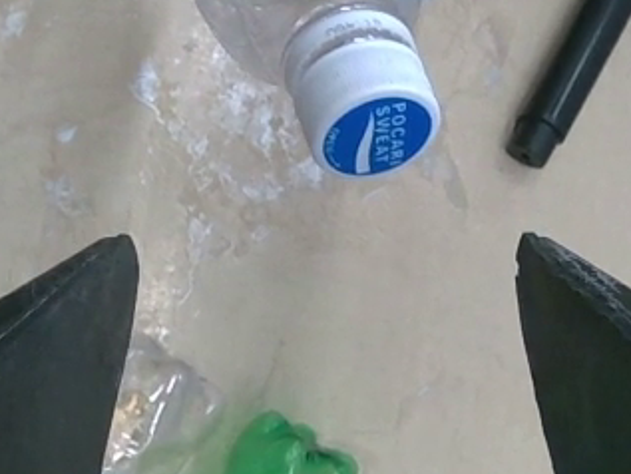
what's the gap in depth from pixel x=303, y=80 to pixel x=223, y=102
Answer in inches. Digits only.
9.7
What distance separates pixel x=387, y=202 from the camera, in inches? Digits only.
17.5
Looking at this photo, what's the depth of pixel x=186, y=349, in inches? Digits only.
15.8
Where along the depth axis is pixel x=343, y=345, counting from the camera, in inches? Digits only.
17.0
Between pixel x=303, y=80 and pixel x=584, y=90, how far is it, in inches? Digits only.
13.6
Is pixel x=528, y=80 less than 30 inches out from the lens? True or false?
True.
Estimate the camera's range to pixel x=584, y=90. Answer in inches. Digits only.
18.4
